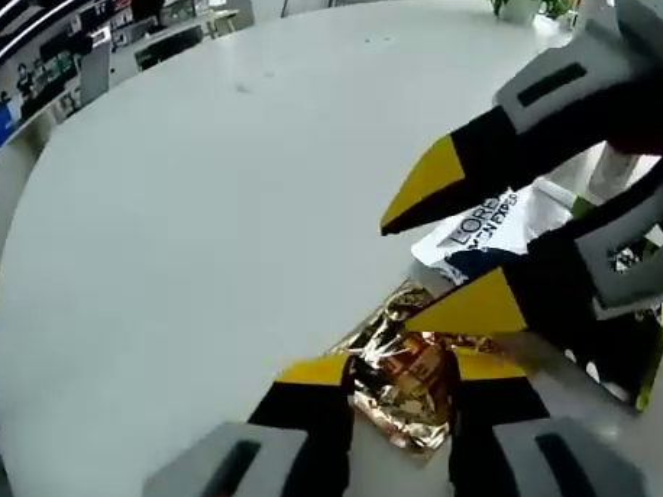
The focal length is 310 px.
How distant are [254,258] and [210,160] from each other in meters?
0.130

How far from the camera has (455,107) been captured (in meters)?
0.256

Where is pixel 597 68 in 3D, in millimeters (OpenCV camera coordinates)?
(80, -54, 54)

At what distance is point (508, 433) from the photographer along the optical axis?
5.4 cm

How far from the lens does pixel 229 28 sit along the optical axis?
6.144ft

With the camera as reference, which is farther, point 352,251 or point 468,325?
point 352,251

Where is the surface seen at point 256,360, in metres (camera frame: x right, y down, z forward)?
(-0.037, 0.053, 0.137)

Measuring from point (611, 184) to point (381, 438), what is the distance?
0.219 m

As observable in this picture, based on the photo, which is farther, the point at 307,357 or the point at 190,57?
the point at 190,57

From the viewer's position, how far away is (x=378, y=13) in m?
0.661

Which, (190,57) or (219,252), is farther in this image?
(190,57)

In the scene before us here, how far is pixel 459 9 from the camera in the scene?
0.724 metres

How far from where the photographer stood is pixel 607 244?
0.057m

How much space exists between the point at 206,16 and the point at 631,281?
2.842 metres

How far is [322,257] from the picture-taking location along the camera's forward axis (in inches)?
6.65

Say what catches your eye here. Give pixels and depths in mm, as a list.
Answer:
- white desk (203, 202): 216 mm
- gold sachet (406, 393): 116 mm

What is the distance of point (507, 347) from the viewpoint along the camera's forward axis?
0.118m

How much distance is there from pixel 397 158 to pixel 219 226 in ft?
0.446
